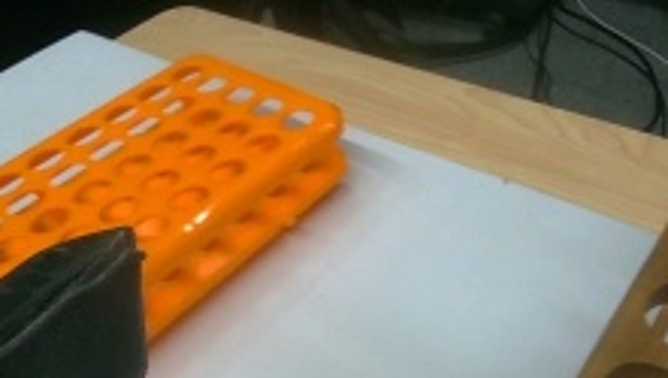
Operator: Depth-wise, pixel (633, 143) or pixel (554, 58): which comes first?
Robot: pixel (633, 143)
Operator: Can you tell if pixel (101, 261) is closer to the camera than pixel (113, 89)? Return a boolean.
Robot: true
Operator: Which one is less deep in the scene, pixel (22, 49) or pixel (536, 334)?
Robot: pixel (536, 334)
